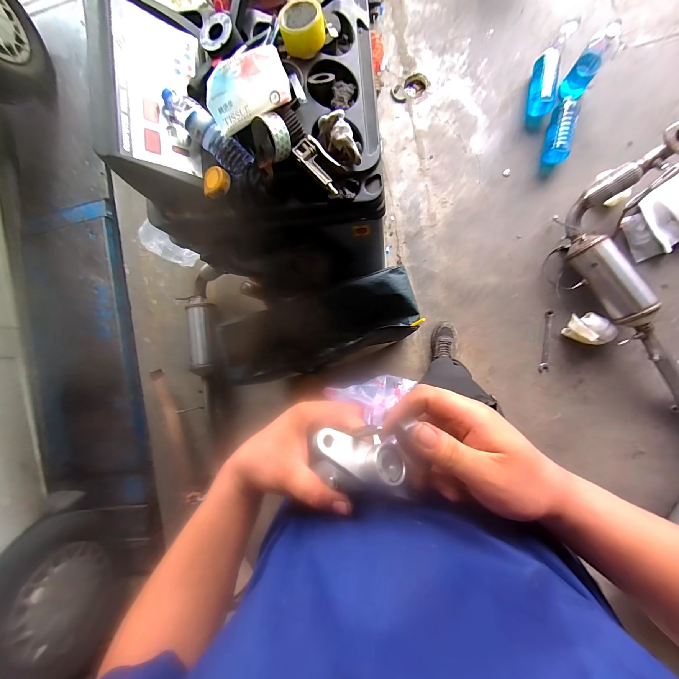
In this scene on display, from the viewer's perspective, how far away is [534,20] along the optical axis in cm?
138.6

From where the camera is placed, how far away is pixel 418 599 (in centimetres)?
20.0

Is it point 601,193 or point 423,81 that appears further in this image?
point 423,81

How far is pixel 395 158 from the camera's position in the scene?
1398 mm

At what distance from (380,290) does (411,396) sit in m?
0.652

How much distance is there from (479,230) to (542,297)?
0.383 meters

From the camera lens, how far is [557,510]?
0.712ft

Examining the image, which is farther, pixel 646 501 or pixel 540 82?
pixel 540 82

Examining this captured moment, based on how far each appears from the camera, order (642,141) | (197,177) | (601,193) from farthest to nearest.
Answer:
(642,141) → (601,193) → (197,177)

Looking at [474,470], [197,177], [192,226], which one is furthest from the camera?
[192,226]

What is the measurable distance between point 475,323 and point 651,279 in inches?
27.98

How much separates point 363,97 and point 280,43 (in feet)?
0.698

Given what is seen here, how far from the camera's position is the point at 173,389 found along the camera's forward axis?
146.5cm

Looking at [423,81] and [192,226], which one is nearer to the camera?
[192,226]

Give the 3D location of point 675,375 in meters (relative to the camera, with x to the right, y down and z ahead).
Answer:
(1.233, 0.132, 1.070)

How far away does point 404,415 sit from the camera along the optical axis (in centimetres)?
24.5

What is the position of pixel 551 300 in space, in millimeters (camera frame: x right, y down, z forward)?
(882, -162, 1210)

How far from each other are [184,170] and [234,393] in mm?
970

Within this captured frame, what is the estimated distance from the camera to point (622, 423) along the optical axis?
1.185 metres

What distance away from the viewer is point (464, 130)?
4.470 feet

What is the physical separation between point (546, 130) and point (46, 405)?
2813 mm

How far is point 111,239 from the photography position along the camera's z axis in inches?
61.32

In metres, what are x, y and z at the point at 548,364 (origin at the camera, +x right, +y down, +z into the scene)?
(0.867, 0.104, 1.207)
